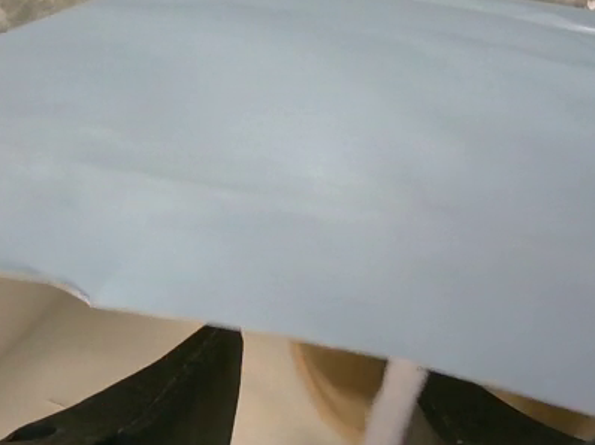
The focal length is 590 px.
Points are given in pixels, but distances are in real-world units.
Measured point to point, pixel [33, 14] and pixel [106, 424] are 15.3 inches apart.
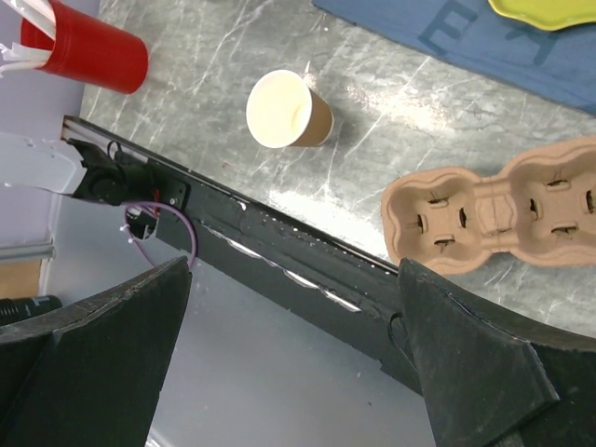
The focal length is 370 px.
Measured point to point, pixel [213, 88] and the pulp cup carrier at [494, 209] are 17.8 inches apart.
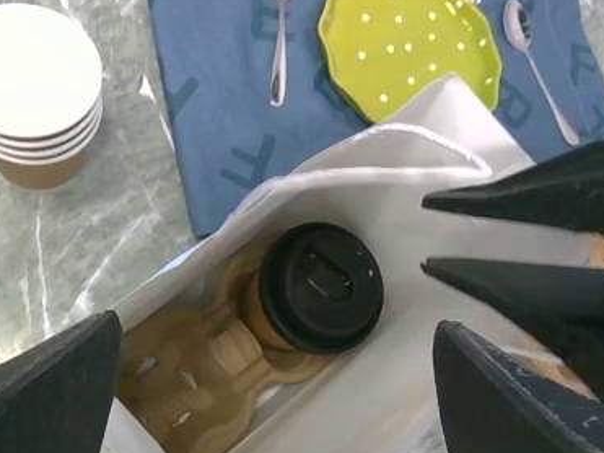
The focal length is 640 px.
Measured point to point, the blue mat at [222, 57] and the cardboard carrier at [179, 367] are 10.7 inches apart.
